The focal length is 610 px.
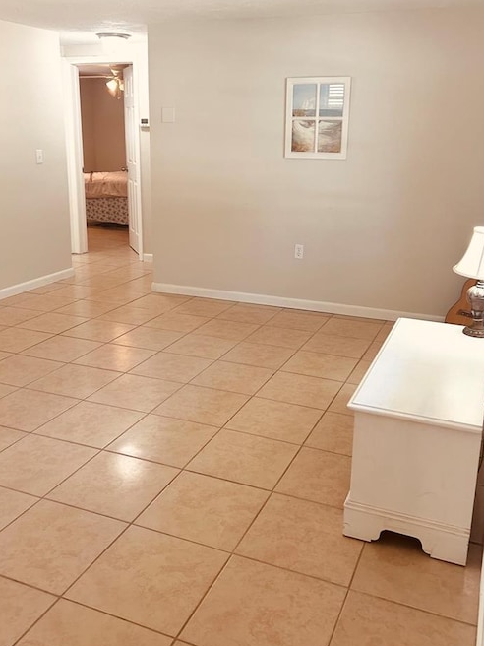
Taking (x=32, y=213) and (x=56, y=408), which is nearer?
(x=56, y=408)

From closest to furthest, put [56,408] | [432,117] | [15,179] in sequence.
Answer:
[56,408] → [432,117] → [15,179]

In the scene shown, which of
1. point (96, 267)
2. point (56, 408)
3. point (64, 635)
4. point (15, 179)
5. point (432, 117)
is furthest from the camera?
point (96, 267)

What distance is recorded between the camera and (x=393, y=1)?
3866 mm

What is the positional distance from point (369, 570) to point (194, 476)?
2.76ft

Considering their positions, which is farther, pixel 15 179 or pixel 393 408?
pixel 15 179

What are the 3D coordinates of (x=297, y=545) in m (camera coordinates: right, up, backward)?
(0.20, -0.79, -2.20)

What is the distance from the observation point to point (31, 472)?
8.62 feet

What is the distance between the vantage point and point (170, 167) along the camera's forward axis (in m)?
5.17

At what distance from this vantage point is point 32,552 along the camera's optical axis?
7.04 ft

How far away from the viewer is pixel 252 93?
15.5ft

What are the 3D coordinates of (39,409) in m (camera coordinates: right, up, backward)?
(-1.06, -0.45, -3.20)

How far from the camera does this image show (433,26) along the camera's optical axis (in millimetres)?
4078

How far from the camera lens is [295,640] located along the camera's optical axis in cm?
180

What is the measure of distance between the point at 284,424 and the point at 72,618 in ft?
4.73

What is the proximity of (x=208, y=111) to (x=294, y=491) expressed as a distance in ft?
11.2

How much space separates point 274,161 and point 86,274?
240 cm

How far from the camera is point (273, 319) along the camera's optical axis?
15.7ft

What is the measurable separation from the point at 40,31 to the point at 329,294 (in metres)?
3.36

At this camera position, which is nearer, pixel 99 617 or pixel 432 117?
pixel 99 617

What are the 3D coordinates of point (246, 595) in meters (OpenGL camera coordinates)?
(0.01, -0.86, -1.97)

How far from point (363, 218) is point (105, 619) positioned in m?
3.51

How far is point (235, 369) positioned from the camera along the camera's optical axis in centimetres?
376
